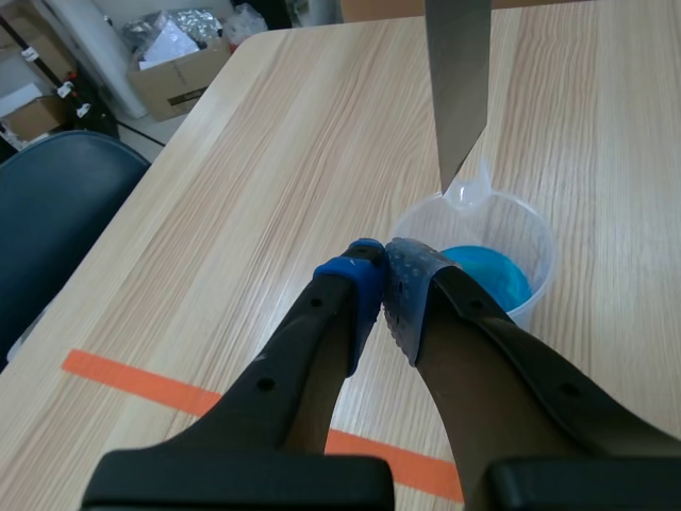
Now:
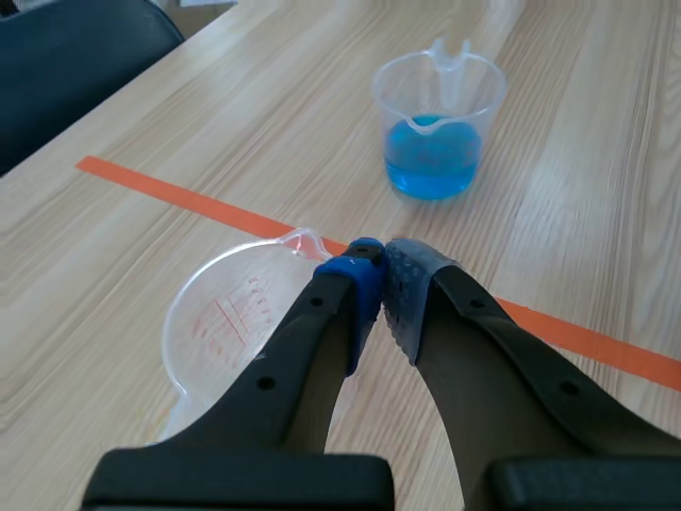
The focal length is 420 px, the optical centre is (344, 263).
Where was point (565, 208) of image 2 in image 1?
[648, 337]
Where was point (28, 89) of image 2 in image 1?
out of view
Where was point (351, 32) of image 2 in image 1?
[328, 118]
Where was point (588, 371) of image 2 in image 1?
out of view
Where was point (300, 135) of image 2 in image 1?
[302, 279]
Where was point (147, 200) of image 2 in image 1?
[148, 407]
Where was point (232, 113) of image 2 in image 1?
[219, 259]
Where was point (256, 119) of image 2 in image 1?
[248, 264]
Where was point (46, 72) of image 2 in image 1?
[10, 249]
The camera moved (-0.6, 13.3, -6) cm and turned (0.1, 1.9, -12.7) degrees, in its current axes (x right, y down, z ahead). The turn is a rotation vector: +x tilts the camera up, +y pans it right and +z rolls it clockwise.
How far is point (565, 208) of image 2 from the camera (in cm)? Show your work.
Same point in image 1: (648, 337)
Lens distortion: small
Without the rotation = (648, 337) rotated by (-0.1, -1.9, 12.7) degrees = (604, 398)
Disparity in y = 398 - 208 = 190 px
Pixels from centre = 398 - 263 = 135 px
Depth = (focal length * move down - pixels from centre * move ahead) / disparity = (420 * 13.3 - 135 * (-6)) / 190 = (5586 - (-810)) / 190 = 6396 / 190 = 33.7 cm
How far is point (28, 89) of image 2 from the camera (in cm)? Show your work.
Same point in image 1: out of view, so can't triangulate
Depth by eye ≈ 48.3 cm
